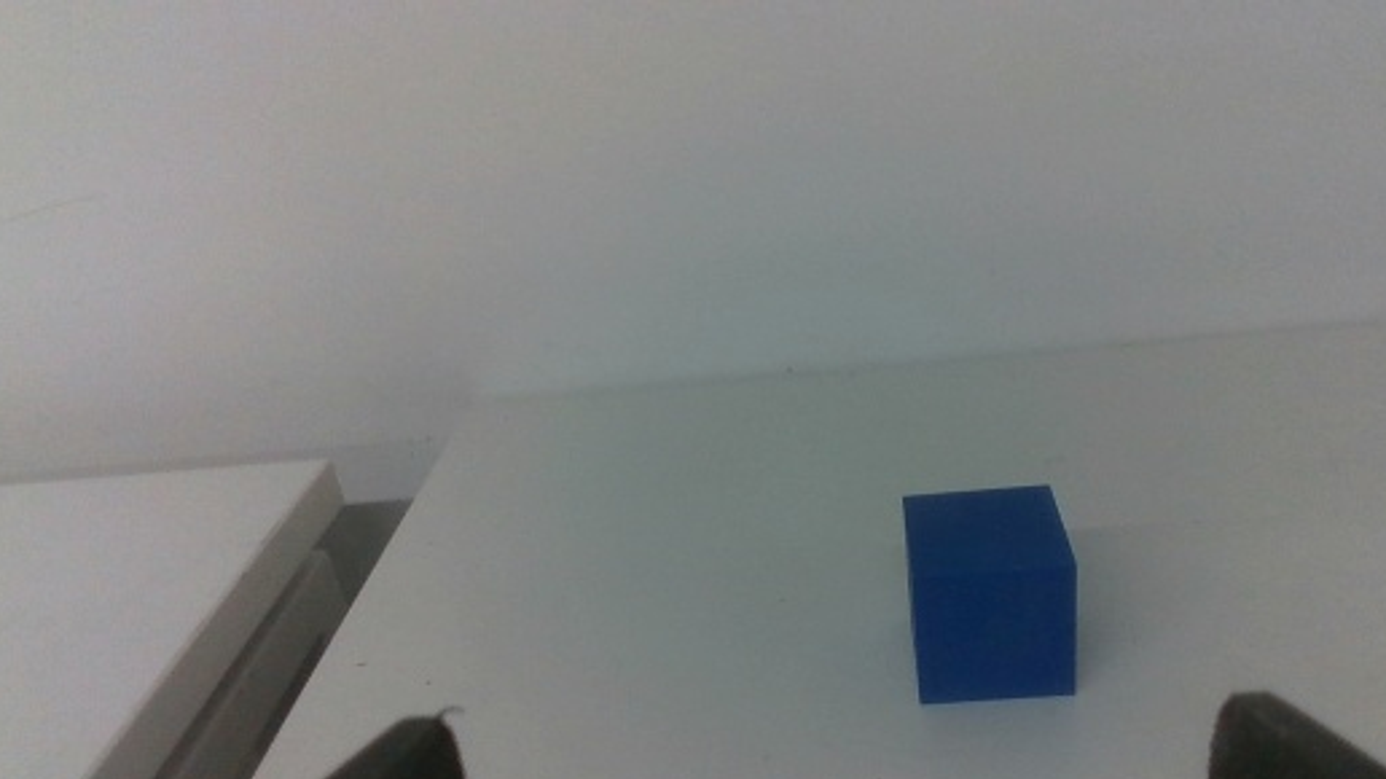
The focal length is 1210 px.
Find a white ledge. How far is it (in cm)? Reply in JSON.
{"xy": [127, 592], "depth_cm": 52.1}
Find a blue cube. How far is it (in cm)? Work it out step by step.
Location: (989, 592)
Endpoints: (985, 489), (1001, 700)
Apparent size = sqrt((1001 - 985)^2 + (700 - 489)^2) = 212 px
Actual size: about 6.9 cm
Distance from the camera = focal length * actual size / apparent size = 1210 * 6.9 / 212 = 39.4 cm
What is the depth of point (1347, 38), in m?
0.551
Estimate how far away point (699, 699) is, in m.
0.418
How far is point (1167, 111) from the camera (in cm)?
56.8
